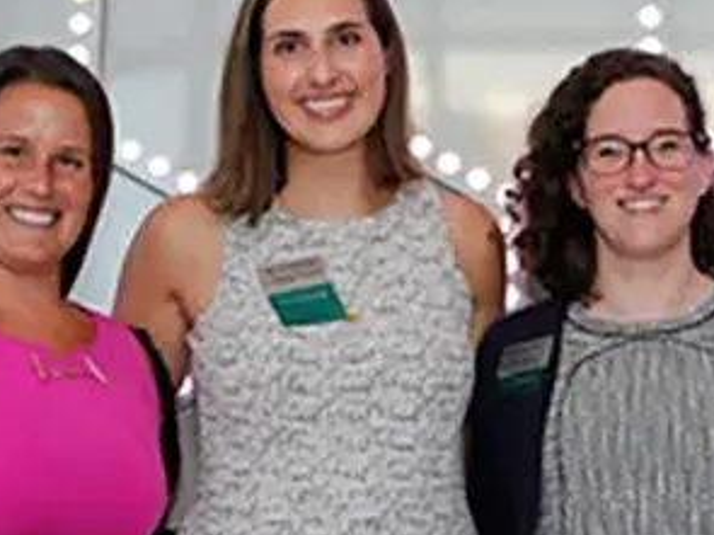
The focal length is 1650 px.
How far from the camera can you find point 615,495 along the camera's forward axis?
124 centimetres

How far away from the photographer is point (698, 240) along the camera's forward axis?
141cm

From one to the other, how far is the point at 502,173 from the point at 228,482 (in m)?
0.47

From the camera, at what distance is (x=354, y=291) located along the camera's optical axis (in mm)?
1313

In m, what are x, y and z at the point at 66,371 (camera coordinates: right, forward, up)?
(-0.21, 1.26, -0.08)

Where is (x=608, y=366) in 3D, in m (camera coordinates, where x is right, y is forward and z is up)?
(0.20, 1.29, -0.08)

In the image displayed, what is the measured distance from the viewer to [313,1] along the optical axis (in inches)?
52.9

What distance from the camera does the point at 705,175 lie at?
136 cm

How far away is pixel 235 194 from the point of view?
4.51ft

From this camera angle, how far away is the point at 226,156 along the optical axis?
140cm

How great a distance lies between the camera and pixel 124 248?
1646 millimetres

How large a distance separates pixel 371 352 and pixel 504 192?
347mm

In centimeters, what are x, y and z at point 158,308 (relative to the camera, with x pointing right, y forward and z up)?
(-16, 139, -3)

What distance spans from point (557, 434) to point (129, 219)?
1.84ft

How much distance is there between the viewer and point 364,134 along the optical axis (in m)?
1.36

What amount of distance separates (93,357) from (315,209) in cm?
22

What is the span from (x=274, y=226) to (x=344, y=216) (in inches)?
2.3
